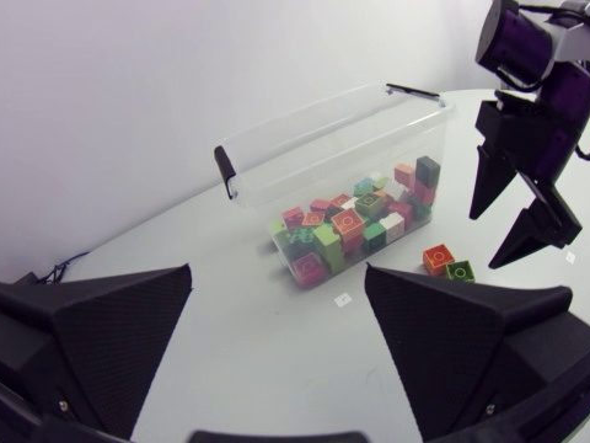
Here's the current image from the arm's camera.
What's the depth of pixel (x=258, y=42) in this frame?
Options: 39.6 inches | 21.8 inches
21.8 inches
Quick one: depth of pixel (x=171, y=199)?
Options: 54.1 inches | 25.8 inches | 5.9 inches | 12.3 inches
25.8 inches
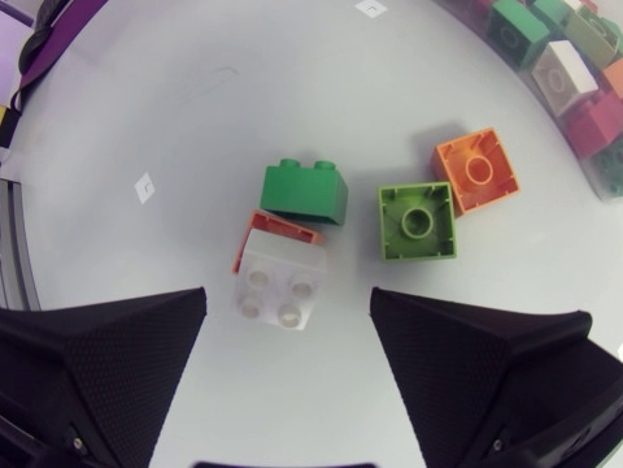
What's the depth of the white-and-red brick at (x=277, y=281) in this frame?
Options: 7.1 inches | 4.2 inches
4.2 inches
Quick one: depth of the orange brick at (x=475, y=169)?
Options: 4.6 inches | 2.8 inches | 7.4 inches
4.6 inches
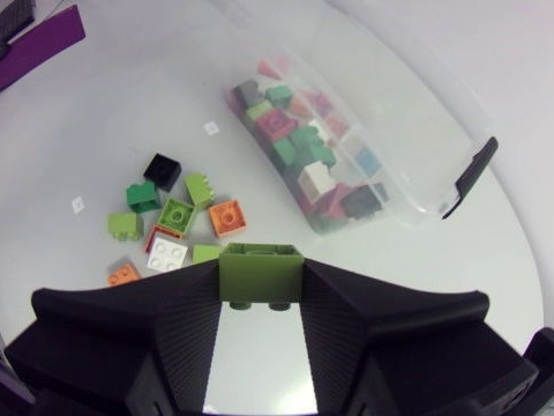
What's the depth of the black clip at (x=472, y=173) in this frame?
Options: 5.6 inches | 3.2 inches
5.6 inches
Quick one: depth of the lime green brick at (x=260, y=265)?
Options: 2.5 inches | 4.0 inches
4.0 inches
